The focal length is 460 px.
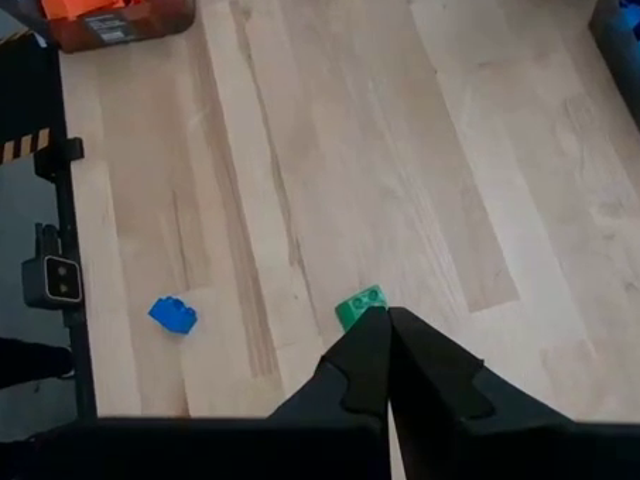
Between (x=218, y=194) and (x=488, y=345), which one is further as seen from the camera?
(x=218, y=194)

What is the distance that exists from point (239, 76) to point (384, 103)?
17.1cm

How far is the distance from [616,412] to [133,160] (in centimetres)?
54.2

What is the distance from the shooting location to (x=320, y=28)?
1.735ft

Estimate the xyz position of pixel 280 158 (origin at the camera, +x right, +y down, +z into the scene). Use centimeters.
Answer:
(-4.1, -8.7, 49.3)

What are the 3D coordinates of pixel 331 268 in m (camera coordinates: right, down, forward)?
(0.012, 0.029, 0.452)

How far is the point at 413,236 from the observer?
0.447 m

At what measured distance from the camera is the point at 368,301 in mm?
421

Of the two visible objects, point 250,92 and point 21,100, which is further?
point 21,100

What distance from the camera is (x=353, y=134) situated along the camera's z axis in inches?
19.13

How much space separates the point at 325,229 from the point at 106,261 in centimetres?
23.6

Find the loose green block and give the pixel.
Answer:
(359, 309)

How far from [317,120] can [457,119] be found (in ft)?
0.487

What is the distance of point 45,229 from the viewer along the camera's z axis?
486mm

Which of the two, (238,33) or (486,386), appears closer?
(486,386)

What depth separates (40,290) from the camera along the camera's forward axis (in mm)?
443

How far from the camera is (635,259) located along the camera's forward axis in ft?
1.333

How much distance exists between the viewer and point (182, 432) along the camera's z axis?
0.113 feet
